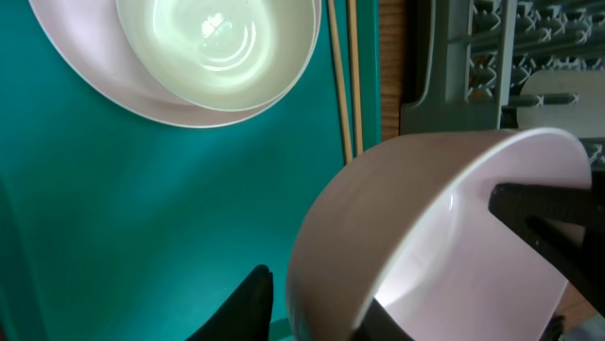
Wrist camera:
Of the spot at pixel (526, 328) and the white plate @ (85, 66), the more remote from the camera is the white plate @ (85, 66).
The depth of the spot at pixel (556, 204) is 0.107 m.
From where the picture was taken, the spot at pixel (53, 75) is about 0.197 m away.
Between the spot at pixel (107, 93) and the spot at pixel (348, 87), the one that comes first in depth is the spot at pixel (107, 93).
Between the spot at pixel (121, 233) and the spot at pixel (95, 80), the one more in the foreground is the spot at pixel (95, 80).
